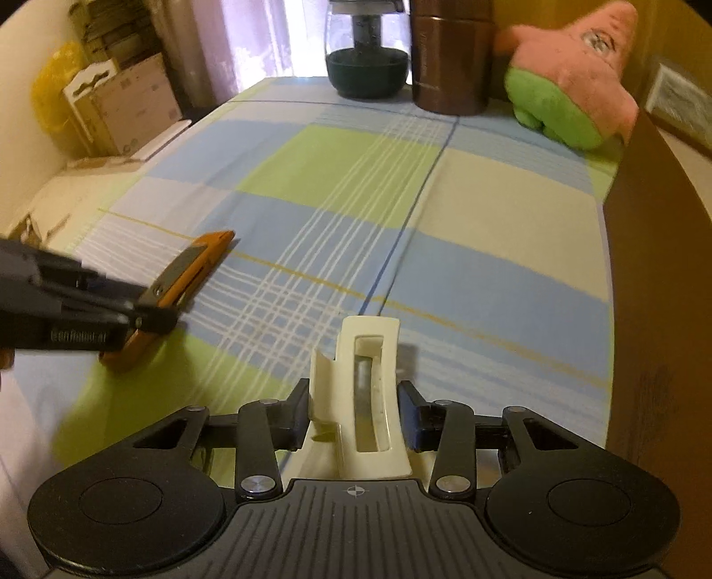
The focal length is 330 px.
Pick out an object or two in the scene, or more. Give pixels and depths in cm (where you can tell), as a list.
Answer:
- brown canister [452,58]: 31.4 cm
- brown cardboard box [654,312]
- cream-white plastic hair clip [370,392]: 14.0 cm

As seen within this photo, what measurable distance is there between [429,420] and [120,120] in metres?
1.661

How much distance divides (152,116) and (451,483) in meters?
1.752

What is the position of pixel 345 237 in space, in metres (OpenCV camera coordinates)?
(-0.006, -0.055, 0.257)

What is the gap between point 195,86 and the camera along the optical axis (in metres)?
1.510

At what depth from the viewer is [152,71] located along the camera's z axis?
1.040 m

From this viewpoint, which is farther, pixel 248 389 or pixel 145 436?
pixel 248 389

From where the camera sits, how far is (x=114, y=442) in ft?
0.559

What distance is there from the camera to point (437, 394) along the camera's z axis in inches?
7.09

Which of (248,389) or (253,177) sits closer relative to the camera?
(248,389)

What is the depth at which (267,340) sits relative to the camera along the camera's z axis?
0.210m

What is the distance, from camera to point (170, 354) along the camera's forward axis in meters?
0.207

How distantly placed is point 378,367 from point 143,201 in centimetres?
34.6

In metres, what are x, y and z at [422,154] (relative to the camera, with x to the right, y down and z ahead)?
(0.072, -0.161, 0.319)

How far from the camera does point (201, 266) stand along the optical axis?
0.237 m

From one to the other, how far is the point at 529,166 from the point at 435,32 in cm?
20.3

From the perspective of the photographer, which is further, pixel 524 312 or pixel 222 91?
pixel 222 91

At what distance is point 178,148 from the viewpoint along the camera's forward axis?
1.270 ft
